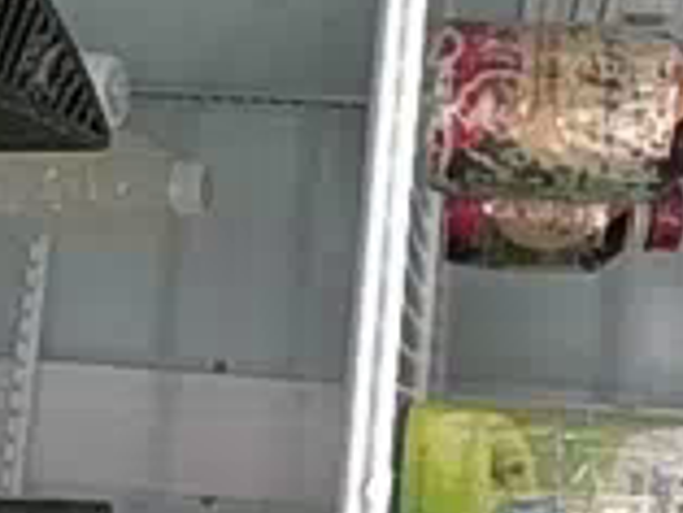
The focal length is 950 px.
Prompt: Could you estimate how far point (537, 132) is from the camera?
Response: Somewhere near 13.0 in.

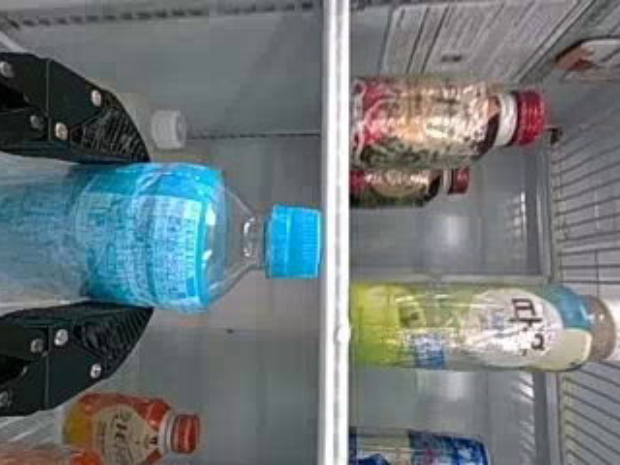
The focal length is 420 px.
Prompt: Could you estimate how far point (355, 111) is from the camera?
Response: Somewhere near 10.8 in.

